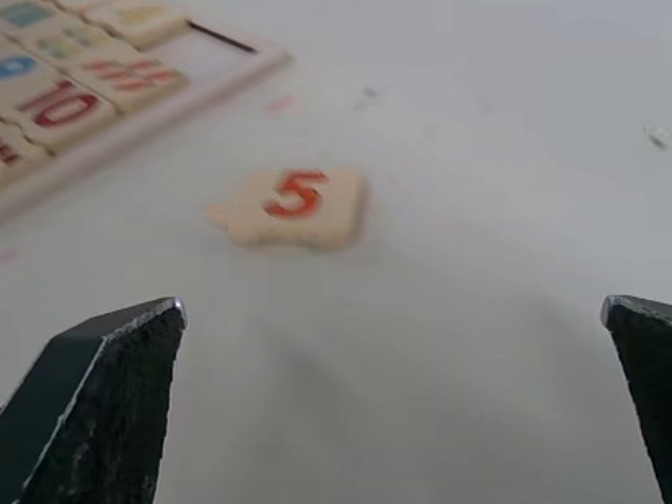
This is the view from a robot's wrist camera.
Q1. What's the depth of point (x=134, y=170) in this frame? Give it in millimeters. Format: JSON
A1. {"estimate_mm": 192}

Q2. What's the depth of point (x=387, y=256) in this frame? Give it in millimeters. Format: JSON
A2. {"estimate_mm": 162}

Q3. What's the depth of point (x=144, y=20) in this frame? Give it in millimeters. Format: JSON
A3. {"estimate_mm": 252}

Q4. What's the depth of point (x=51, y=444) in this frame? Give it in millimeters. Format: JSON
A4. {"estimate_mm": 59}

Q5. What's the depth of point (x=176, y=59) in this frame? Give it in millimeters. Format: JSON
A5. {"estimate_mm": 233}

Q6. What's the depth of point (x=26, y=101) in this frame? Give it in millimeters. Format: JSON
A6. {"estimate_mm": 210}

